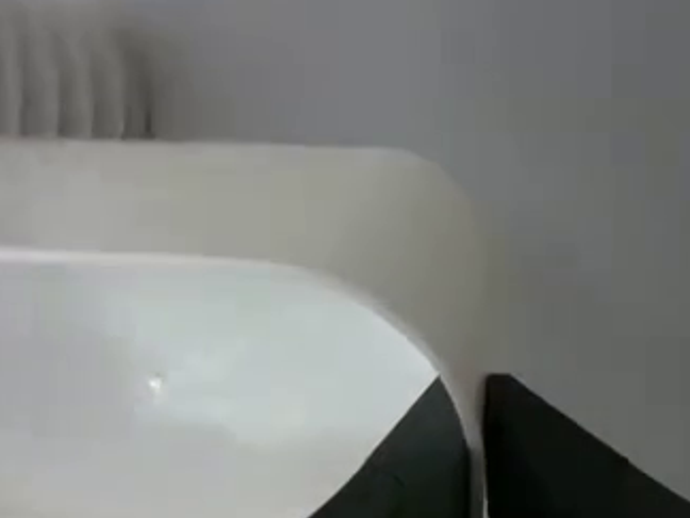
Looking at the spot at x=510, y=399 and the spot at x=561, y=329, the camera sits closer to the spot at x=510, y=399.
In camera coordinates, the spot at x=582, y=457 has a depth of 0.07 meters.
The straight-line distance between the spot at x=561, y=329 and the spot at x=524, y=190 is 0.05 meters.
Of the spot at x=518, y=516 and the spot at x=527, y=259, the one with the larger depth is the spot at x=527, y=259.
